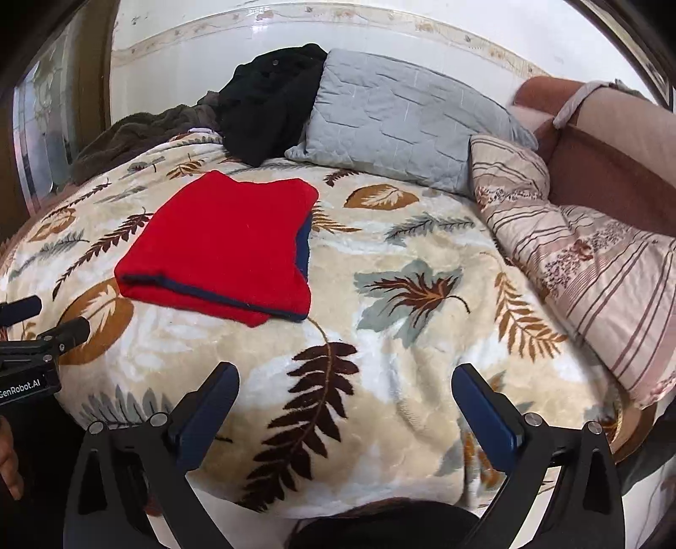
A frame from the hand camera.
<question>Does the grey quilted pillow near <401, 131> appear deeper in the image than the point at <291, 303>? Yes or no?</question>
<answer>yes</answer>
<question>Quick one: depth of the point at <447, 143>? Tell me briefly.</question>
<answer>0.543 m from the camera.</answer>
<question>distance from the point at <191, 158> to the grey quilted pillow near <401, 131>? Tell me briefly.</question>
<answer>About 0.557 m apart.</answer>
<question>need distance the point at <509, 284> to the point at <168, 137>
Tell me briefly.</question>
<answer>I'd say 0.997 m.</answer>
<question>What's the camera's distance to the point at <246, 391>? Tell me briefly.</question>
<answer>Its depth is about 0.185 m.</answer>
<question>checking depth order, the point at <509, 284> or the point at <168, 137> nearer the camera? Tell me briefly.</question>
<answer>The point at <509, 284>.</answer>
